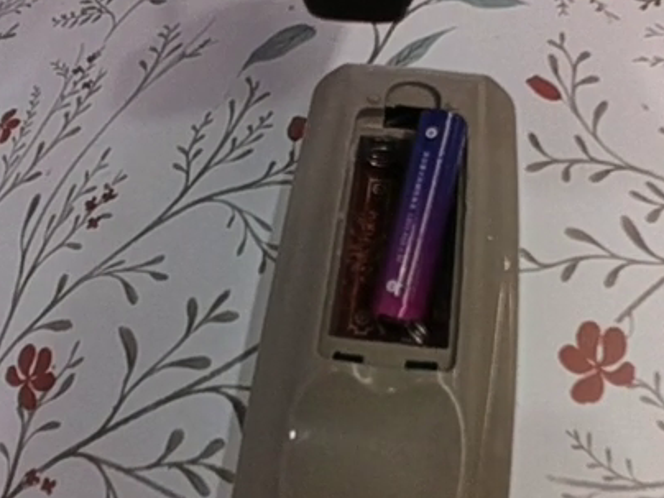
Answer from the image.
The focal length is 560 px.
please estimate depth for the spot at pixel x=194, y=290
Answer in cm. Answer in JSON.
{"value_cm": 12.7}
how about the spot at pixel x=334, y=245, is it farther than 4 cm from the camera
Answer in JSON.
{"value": true}
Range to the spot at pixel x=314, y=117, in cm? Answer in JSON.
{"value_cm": 12.6}
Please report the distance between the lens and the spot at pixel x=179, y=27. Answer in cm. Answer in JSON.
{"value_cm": 17.2}
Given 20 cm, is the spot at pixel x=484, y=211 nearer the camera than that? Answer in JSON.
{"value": true}
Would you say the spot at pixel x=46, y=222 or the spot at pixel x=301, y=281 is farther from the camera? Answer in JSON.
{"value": "spot at pixel x=46, y=222"}
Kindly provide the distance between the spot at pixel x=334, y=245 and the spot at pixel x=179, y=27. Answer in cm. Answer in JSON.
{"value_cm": 11.1}
